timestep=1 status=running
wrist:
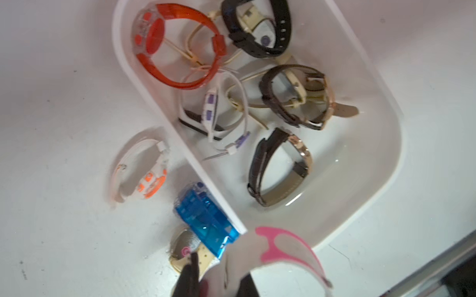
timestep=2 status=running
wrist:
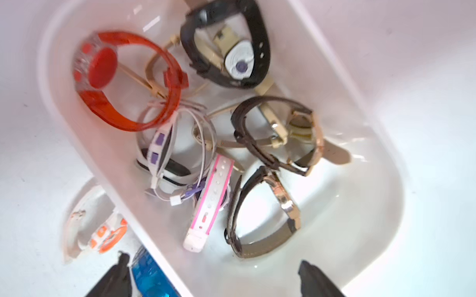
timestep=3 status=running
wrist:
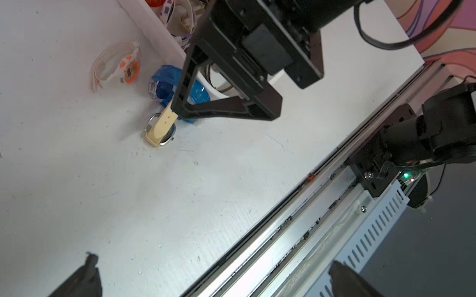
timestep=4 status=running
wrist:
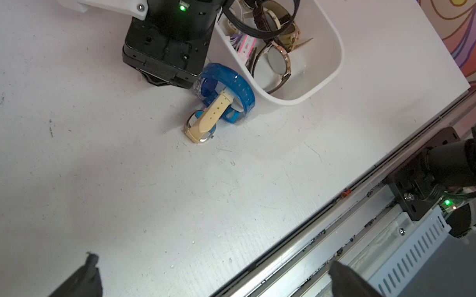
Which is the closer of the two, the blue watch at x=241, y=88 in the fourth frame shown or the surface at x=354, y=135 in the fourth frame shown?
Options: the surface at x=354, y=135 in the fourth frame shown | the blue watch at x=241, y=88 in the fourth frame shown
the blue watch at x=241, y=88 in the fourth frame shown
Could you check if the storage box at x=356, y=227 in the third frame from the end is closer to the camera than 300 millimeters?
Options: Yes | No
Yes
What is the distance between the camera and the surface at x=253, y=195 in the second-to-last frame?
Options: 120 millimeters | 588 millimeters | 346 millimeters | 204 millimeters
346 millimeters
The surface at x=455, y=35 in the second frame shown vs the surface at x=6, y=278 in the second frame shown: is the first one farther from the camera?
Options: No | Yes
Yes
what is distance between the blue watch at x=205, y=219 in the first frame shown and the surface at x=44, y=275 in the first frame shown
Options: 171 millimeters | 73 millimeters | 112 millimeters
171 millimeters
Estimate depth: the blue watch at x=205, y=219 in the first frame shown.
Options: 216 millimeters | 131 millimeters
216 millimeters
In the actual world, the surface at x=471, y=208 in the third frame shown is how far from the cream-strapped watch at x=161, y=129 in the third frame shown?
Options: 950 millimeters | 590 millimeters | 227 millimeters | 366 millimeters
590 millimeters
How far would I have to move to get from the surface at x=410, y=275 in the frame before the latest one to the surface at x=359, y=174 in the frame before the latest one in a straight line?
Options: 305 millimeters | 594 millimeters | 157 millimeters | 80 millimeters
157 millimeters
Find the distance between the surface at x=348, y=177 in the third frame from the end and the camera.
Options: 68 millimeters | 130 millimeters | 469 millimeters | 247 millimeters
247 millimeters
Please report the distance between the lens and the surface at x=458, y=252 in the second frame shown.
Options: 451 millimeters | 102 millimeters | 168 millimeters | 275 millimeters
275 millimeters
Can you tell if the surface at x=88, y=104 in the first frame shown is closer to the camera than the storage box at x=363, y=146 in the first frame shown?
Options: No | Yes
Yes
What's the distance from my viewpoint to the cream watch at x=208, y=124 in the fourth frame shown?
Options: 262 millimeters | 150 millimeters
262 millimeters
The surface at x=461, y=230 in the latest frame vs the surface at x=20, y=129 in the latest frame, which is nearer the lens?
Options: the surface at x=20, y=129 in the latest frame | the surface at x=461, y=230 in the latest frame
the surface at x=20, y=129 in the latest frame
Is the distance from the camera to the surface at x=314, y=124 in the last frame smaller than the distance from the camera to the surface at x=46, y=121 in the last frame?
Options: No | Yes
No
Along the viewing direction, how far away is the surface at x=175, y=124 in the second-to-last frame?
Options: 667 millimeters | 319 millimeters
319 millimeters
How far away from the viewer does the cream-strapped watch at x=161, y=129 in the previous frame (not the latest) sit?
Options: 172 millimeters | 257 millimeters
257 millimeters
